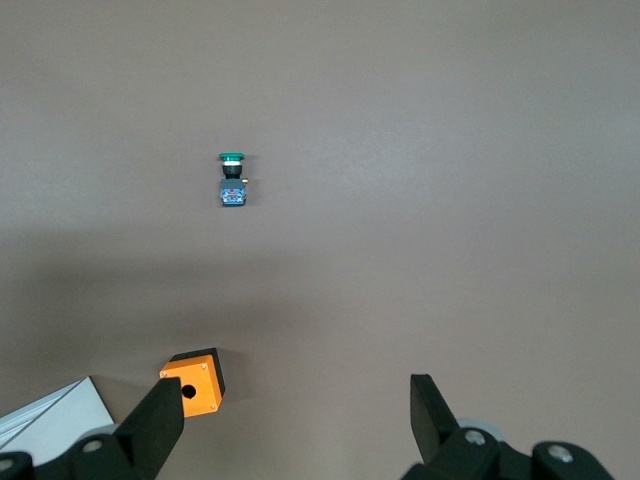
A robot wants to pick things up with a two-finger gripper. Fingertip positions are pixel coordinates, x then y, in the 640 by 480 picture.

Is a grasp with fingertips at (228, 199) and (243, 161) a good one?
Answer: No

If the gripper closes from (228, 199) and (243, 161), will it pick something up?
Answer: No

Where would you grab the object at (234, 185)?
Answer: [[216, 180], [254, 179]]

